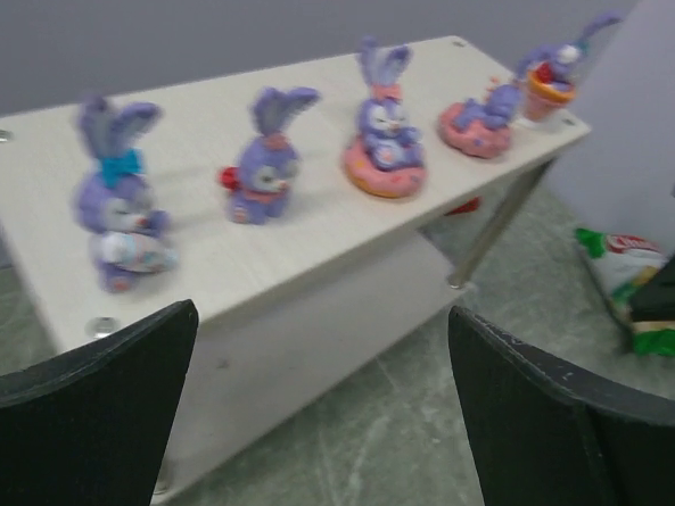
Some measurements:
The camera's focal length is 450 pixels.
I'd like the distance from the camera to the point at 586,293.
809 millimetres

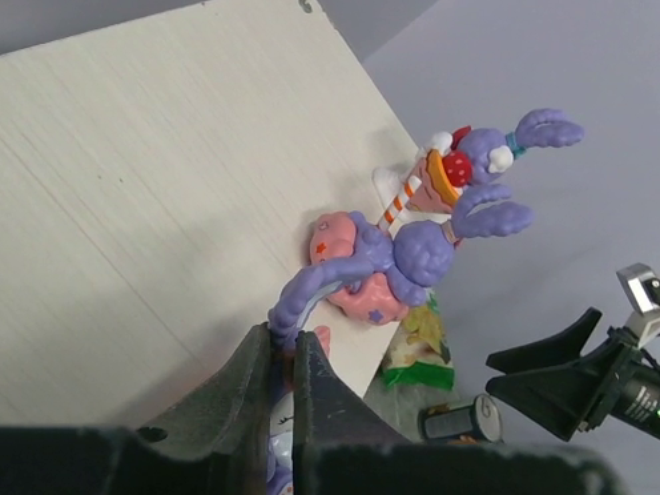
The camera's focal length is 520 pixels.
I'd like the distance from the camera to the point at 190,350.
187 millimetres

